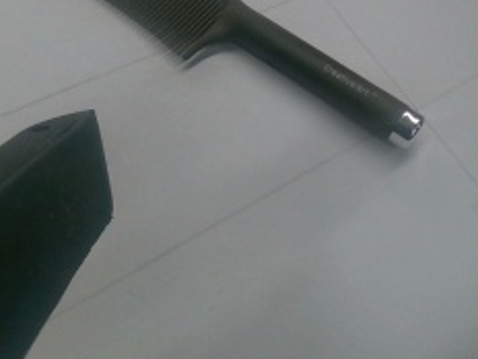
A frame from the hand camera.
[request] If the image were rotated by four quarter turns, would the handle sit on the left or right?
A) right
B) left
[reply] A
[request] Stitching this image onto the right end of a panorama, would the handle sit nearer the stitch line than the far edge?
A) no
B) yes
[reply] A
